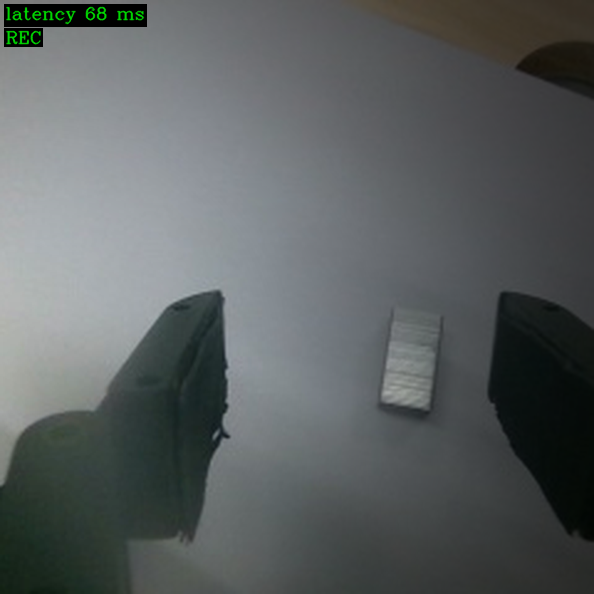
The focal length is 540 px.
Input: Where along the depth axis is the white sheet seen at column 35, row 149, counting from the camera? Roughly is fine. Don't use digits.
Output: Seventeen centimetres
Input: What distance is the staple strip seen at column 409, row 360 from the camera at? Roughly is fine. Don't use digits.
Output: Thirteen centimetres
